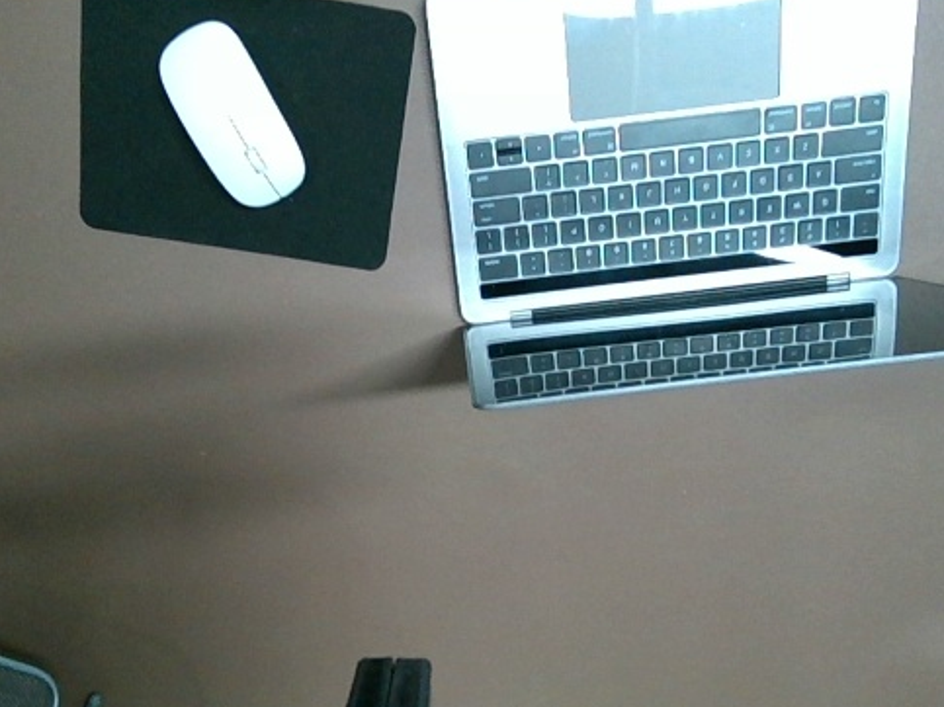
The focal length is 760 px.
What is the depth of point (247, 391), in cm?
54.4
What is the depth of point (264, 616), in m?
0.604
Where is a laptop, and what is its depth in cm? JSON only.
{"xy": [677, 133], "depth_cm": 48.7}
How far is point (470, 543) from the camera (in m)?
0.585
